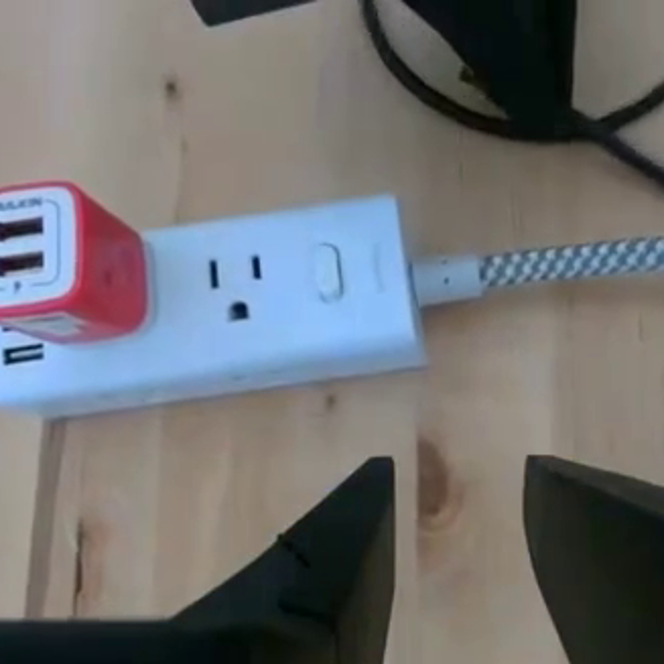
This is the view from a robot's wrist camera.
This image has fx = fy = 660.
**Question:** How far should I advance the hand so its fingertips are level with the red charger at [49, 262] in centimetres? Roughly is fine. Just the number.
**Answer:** 5

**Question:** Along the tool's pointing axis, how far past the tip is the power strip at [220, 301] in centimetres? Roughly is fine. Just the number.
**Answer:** 9

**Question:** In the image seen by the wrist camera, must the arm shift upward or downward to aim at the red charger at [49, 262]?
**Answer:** up

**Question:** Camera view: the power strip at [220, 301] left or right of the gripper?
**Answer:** left

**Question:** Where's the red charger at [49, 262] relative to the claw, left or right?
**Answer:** left

